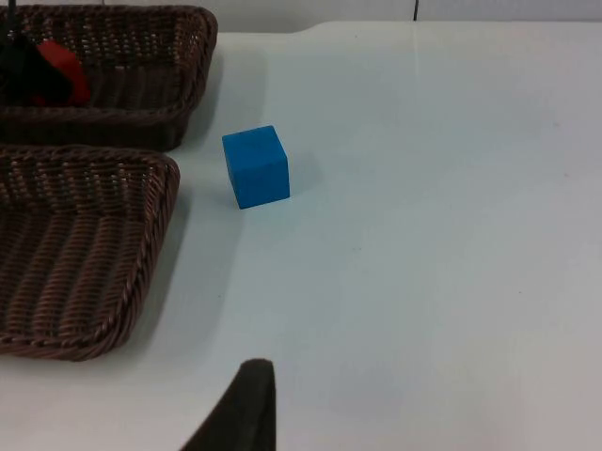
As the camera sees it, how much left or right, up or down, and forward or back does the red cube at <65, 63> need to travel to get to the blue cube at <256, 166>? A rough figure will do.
8 inches to the right / 4 inches down / 3 inches back
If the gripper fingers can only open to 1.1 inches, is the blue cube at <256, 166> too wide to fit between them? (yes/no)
yes
